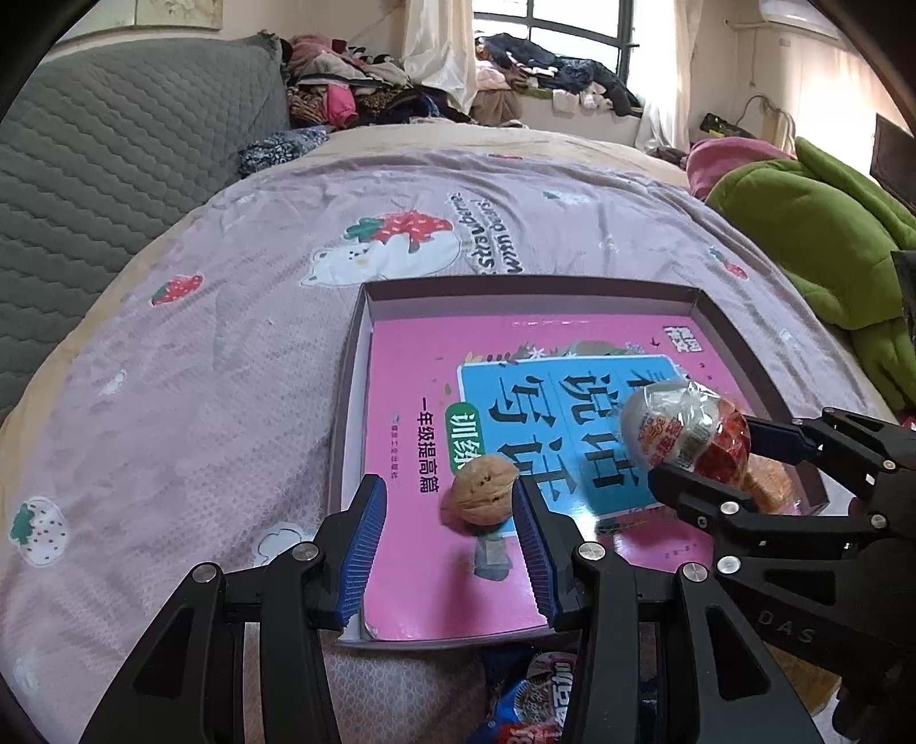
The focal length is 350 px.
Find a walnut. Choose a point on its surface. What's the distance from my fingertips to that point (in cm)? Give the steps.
Where the fingertips would meet: pixel (452, 484), depth ≈ 13.1 cm
Walnut: pixel (478, 497), depth ≈ 15.1 cm
Ahead = object depth - fingertip depth = 15.1 - 13.1 = 2.0 cm
Right of the fingertips ≈ 1.2 cm
Down from the fingertips ≈ 1.1 cm
Total distance = sqrt(ahead^2 + right^2 + down^2) = sqrt(2.0^2 + 1.2^2 + 1.1^2) = 2.6 cm
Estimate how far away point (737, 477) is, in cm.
12.0
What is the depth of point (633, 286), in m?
0.26
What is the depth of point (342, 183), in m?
0.47
